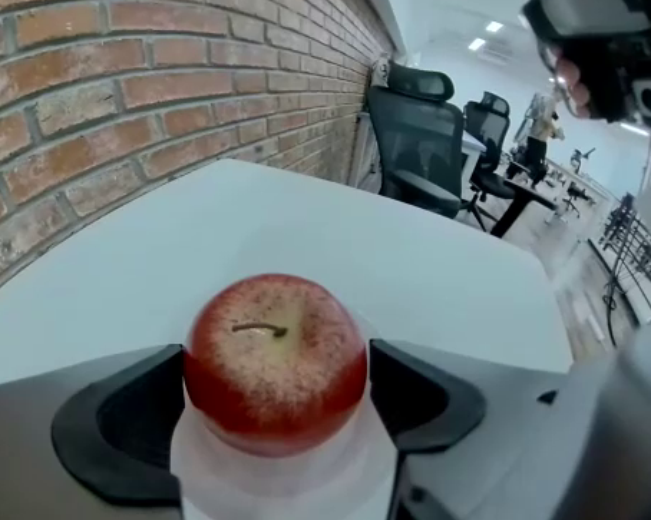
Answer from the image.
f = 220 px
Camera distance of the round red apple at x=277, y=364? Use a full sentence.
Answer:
The round red apple at x=277, y=364 lies at roughly 0.074 m from the camera.
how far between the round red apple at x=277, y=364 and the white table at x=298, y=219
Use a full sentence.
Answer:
The actual distance between the round red apple at x=277, y=364 and the white table at x=298, y=219 is close to 0.202 m.
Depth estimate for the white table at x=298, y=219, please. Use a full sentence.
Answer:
Looking through the camera, the white table at x=298, y=219 is about 0.256 m away.
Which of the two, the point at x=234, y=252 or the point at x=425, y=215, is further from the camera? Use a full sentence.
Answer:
In terms of distance to the camera, between the point at x=234, y=252 and the point at x=425, y=215 the larger belongs to the point at x=425, y=215.
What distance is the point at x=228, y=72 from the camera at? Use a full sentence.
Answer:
The z-distance from the camera to the point at x=228, y=72 is 0.302 m.
